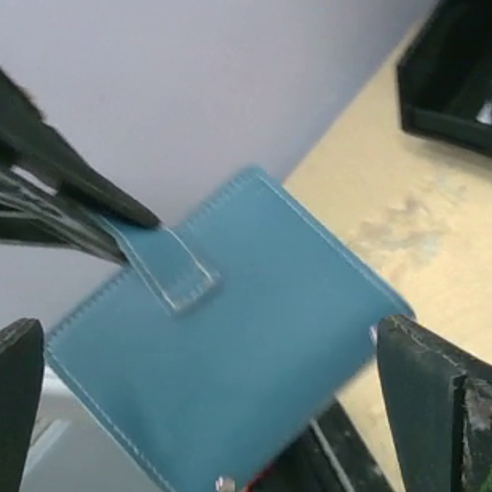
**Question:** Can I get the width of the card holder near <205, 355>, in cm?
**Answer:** That'd be about 10.1 cm.

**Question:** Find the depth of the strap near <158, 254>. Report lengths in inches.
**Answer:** Depth: 8.6 in.

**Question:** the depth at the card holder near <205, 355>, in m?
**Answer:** 0.212 m.

